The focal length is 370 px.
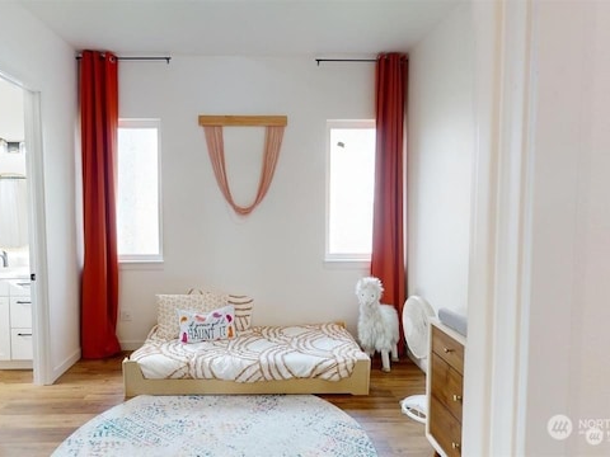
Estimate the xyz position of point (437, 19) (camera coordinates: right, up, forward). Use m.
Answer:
(1.02, 1.63, 3.00)

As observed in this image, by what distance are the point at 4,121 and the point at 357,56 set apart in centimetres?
345

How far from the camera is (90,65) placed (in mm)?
3204

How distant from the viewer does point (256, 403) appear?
2646 mm

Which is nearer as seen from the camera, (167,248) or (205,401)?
(205,401)

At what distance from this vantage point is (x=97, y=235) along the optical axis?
10.6 feet

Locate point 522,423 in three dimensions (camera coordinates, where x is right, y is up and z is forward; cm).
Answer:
(28, -25, 52)

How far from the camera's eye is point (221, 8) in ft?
8.69

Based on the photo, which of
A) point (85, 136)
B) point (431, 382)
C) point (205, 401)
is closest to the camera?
point (431, 382)

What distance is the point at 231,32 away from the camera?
9.87ft

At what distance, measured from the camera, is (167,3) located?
2.55 meters

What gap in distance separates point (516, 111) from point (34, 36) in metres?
3.40

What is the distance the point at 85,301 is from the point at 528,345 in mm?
3611

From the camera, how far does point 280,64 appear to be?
3555 millimetres

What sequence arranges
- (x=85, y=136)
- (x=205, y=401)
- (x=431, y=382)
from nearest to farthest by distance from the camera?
(x=431, y=382)
(x=205, y=401)
(x=85, y=136)

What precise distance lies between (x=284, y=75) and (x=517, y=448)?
3557 millimetres

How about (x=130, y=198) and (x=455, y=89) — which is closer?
(x=455, y=89)

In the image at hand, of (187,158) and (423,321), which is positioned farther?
(187,158)

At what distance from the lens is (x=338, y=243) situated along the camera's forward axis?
3811 millimetres

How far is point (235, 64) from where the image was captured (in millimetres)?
3500

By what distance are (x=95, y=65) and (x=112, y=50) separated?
0.68 feet

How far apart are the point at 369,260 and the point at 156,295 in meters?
2.10

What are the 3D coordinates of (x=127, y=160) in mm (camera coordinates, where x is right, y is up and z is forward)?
(-1755, 672, 3485)
